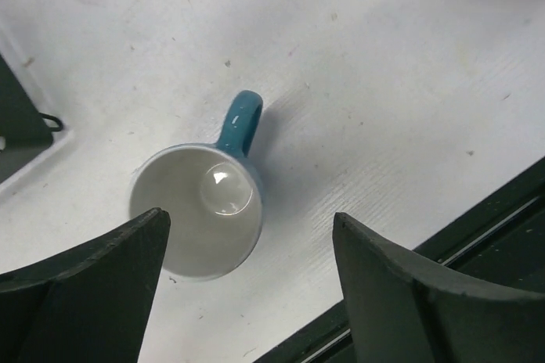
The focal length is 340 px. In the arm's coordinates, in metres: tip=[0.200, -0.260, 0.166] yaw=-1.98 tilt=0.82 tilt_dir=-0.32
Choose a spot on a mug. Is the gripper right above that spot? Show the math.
Mug: pixel (196, 179)
Going straight down, the gripper lands at: (260, 203)
Offset right in the picture ≈ -0.062 m
Offset up in the picture ≈ 0.007 m
Picture right, in the arm's axes = (cos(yaw), sin(yaw)) = (cos(-1.98), sin(-1.98)) = (-0.398, -0.917)
Picture up, in the arm's axes = (-sin(yaw), cos(yaw)) = (0.917, -0.398)
Move = offset right × picture right + offset up × picture up = -0.062 × (-0.398, -0.917) + 0.007 × (0.917, -0.398) = (0.031, 0.054) m
New position = tip + move = (0.200, -0.260) + (0.031, 0.054) = (0.231, -0.206) m
Distance to move = √(0.031² + 0.054²) = 0.062 m
Lined up (within 0.02 m)? 0.062 ≥ 0.02, so no
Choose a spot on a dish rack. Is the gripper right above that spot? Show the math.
Dish rack: pixel (5, 156)
Going straight down, the gripper lands at: (260, 203)
Offset right in the picture ≈ -0.198 m
Offset up in the picture ≈ 0.026 m
Picture right, in the arm's axes = (cos(yaw), sin(yaw)) = (cos(-1.98), sin(-1.98)) = (-0.398, -0.917)
Picture up, in the arm's axes = (-sin(yaw), cos(yaw)) = (0.917, -0.398)
Move = offset right × picture right + offset up × picture up = -0.198 × (-0.398, -0.917) + 0.026 × (0.917, -0.398) = (0.103, 0.171) m
New position = tip + move = (0.200, -0.260) + (0.103, 0.171) = (0.303, -0.089) m
Distance to move = √(0.103² + 0.171²) = 0.200 m
Lined up (within 0.02 m)? 0.200 ≥ 0.02, so no
